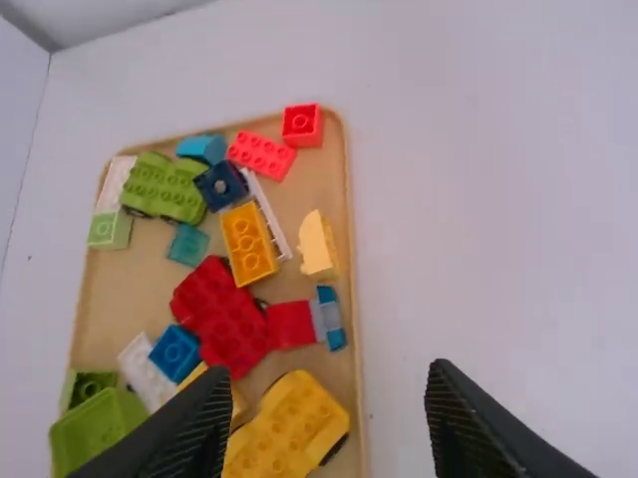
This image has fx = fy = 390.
| the dark blue brick at pixel (x=220, y=183) left-right relation to gripper | Left. |
| the yellow-orange brick at pixel (x=247, y=242) L/R | Left. |
| end effector to the dark blue brick at pixel (x=220, y=183) axial | 23.7 cm. |
| TCP to the yellow-orange brick at pixel (x=247, y=242) along tool axis | 20.7 cm. |
